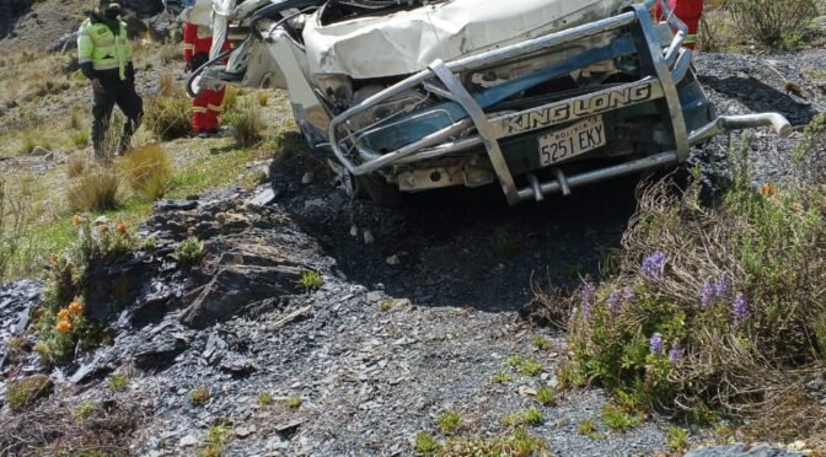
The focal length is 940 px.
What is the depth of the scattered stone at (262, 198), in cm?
670.7
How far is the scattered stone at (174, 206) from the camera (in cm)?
601.6
